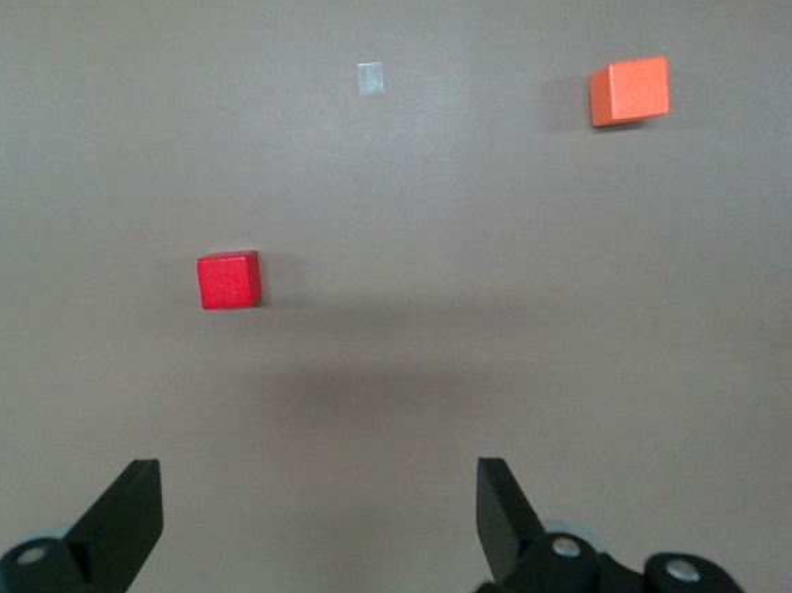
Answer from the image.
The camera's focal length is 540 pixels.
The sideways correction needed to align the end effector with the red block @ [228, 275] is 10.8 centimetres left.
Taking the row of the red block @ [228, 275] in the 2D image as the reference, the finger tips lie below it.
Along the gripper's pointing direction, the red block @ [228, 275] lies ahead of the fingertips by 34.4 centimetres.
